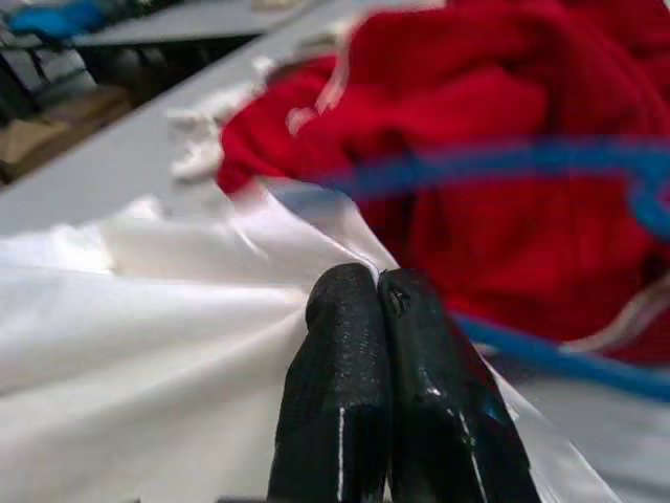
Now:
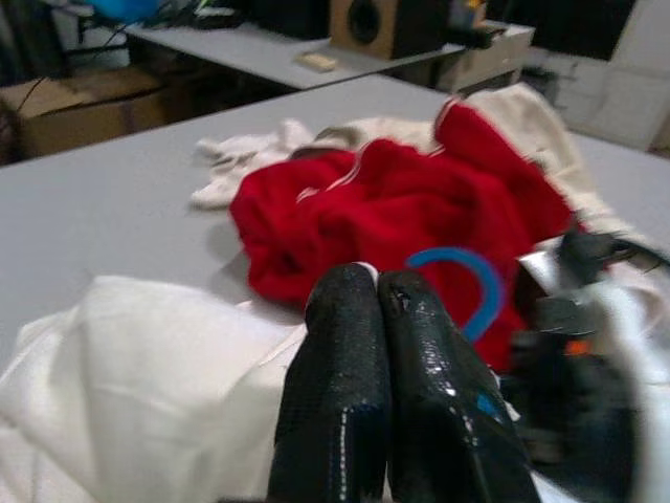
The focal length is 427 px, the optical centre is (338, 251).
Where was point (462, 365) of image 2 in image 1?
on the gripper
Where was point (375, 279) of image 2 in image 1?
on the gripper
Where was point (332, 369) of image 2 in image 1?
on the gripper
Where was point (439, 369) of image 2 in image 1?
on the gripper
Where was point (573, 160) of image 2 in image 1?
out of view
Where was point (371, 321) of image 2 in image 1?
on the gripper
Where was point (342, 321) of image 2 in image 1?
on the gripper
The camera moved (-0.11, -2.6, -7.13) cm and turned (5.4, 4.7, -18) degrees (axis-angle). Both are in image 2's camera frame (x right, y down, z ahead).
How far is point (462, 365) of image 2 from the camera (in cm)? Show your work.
Same point in image 1: it moves with the camera, so can't triangulate
Estimated depth ~ 6.2 cm
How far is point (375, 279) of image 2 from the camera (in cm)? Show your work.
Same point in image 1: it moves with the camera, so can't triangulate
Estimated depth ~ 9.0 cm
